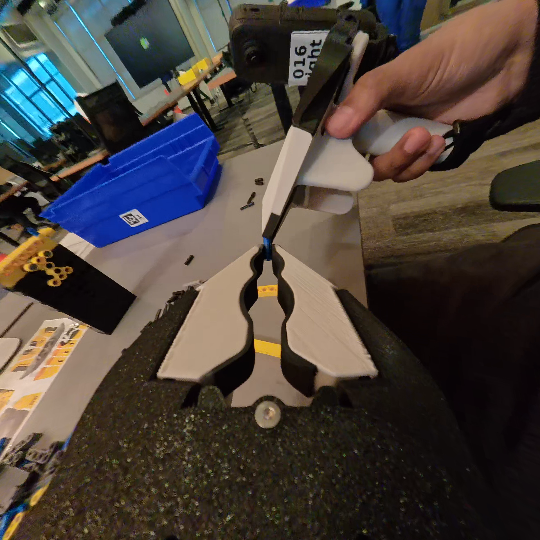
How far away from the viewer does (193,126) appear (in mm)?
479

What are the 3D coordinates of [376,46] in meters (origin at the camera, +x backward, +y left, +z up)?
(-0.169, -0.080, 0.167)

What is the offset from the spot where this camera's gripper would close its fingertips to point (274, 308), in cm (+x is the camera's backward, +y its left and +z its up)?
(-5.8, -0.4, -5.0)

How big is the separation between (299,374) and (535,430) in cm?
15.5

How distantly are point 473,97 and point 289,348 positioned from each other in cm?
20.1

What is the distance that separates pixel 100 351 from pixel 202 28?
7154 millimetres

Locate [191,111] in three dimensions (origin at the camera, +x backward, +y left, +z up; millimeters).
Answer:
(-4560, 1588, 3184)

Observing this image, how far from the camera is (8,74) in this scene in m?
4.72

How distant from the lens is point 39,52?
16.280 ft

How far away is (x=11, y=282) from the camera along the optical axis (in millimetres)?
205

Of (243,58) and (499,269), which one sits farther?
(499,269)

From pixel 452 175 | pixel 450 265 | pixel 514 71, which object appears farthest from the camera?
pixel 452 175

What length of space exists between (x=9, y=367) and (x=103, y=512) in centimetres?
45.0

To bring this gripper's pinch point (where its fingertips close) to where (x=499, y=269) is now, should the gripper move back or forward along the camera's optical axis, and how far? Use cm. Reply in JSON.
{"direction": "forward", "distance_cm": 7.4}

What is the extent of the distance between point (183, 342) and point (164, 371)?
0.034 ft

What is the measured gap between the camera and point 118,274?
369 mm

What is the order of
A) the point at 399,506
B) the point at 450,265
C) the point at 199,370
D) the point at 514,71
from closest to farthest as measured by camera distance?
the point at 399,506 → the point at 199,370 → the point at 514,71 → the point at 450,265

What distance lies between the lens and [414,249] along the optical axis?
38.70 inches

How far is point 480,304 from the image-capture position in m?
0.21

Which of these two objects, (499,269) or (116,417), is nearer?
(116,417)

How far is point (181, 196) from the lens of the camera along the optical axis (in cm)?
38.2

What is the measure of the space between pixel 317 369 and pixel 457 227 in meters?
1.22

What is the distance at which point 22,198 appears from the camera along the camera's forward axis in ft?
11.22

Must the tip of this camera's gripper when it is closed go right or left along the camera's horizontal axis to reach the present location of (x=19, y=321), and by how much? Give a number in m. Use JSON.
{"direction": "left", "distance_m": 0.443}

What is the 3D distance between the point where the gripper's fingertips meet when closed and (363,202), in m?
1.32

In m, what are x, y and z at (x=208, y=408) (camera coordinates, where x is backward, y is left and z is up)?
(-0.053, 0.014, -0.032)
